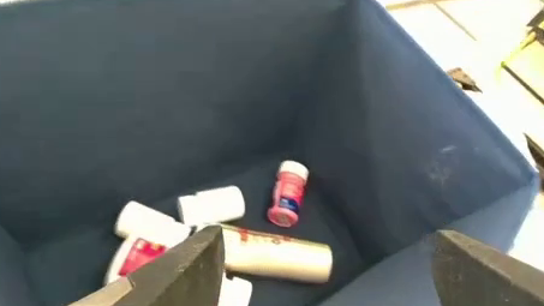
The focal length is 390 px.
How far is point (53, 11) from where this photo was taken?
0.888 feet

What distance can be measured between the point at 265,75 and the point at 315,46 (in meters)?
0.065

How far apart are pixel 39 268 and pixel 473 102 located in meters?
0.452

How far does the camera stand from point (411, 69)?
1.245 feet

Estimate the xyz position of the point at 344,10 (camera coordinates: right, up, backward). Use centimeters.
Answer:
(7.7, 15.2, -41.9)

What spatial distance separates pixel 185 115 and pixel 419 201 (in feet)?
0.853

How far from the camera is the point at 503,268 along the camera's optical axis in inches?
2.92

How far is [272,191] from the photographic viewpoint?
545 mm

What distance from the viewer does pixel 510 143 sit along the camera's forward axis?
1.056 feet

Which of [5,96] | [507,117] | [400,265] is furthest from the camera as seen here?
[507,117]

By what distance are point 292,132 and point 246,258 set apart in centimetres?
19.2

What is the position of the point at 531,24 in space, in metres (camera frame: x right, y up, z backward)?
(0.674, 0.334, -0.988)

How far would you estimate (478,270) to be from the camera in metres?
0.078

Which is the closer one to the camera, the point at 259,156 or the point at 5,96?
the point at 5,96

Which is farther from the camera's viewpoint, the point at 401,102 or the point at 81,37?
the point at 401,102

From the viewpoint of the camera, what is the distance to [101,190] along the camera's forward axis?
1.334 feet

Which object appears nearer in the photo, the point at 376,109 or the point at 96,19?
the point at 96,19

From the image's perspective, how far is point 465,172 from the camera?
0.355 meters

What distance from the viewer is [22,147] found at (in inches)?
12.42

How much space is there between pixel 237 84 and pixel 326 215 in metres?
0.218

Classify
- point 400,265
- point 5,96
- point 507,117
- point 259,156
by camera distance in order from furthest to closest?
point 507,117 > point 259,156 > point 400,265 > point 5,96

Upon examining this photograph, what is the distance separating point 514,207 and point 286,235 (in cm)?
27.7

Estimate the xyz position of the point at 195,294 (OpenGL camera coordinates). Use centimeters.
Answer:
(-1.6, -3.0, -8.1)
